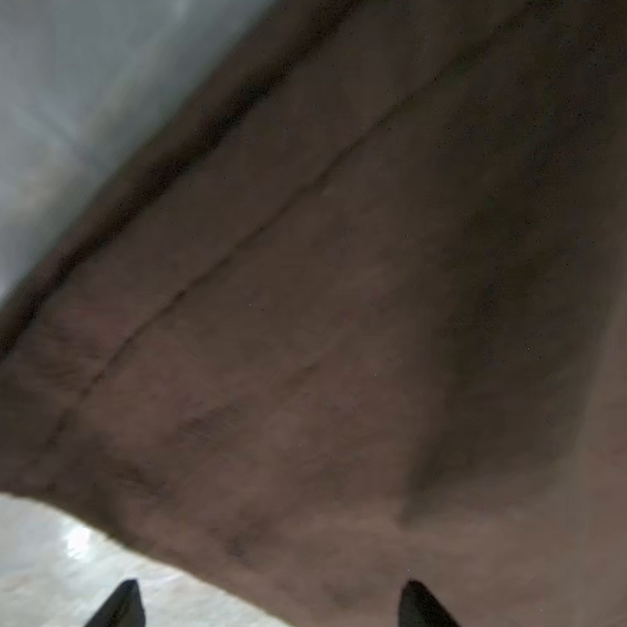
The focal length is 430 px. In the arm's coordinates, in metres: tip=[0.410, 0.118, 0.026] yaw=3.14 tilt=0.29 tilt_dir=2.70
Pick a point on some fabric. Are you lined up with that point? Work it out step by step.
Fabric: at (409, 340)
Spot straight below the gripper: (253, 548)
Offset right in the picture ≈ 0.032 m
Offset up in the picture ≈ 0.050 m
Picture right, in the arm's axes = (cos(yaw), sin(yaw)) = (cos(3.14), sin(3.14)) = (-1.000, 0.002)
Picture up, in the arm's axes = (-sin(yaw), cos(yaw)) = (-0.002, -1.000)
Move = offset right × picture right + offset up × picture up = 0.032 × (-1.000, 0.002) + 0.050 × (-0.002, -1.000) = (-0.032, -0.050) m
Target = tip + move = (0.410, 0.118) + (-0.032, -0.050) = (0.378, 0.068) m
Length of the move = √((-0.032)² + (-0.050)²) = 0.059 m
Lined up (within 0.02 m)? 0.059 ≥ 0.02, so no
